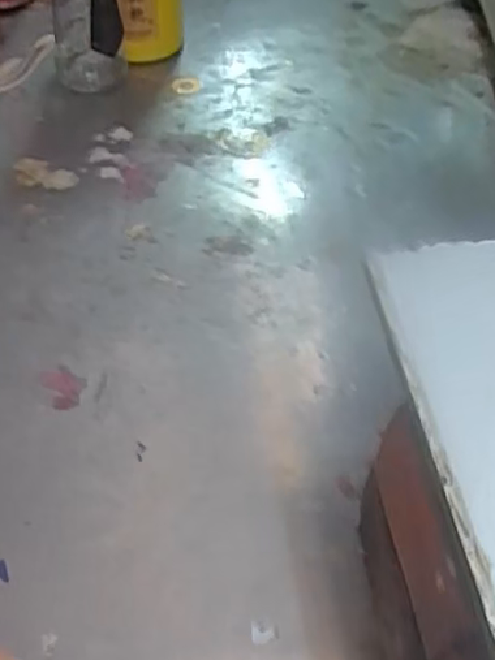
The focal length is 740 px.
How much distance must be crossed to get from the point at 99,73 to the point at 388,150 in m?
0.27

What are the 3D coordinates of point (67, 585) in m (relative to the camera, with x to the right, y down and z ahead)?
(-0.103, 0.145, 0.398)

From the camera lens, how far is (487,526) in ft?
1.00

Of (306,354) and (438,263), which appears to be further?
(306,354)

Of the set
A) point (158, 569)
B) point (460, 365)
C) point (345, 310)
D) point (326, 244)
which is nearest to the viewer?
point (460, 365)

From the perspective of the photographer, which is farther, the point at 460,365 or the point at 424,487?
the point at 460,365

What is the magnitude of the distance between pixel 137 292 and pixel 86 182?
0.14 m

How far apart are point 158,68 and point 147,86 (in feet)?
0.10

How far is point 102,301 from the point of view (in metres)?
0.56

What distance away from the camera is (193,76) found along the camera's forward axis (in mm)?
771

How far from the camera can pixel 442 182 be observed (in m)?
0.71

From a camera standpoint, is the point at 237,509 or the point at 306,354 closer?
the point at 237,509

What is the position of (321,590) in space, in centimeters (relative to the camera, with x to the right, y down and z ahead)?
(4.2, 14.9, 41.5)

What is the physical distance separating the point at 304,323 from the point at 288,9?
1.356ft

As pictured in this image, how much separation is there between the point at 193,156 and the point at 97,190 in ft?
0.29

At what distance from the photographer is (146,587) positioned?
40.3cm

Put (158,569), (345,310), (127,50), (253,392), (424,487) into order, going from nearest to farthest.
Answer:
(424,487), (158,569), (253,392), (345,310), (127,50)

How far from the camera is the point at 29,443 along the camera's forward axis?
1.521 ft

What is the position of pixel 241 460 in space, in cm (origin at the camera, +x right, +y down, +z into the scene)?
(-0.5, 8.4, 46.9)

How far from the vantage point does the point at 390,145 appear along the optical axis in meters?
0.71

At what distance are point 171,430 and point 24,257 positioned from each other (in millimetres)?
204

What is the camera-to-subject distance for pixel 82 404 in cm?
49.3

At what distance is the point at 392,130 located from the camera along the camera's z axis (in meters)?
0.72
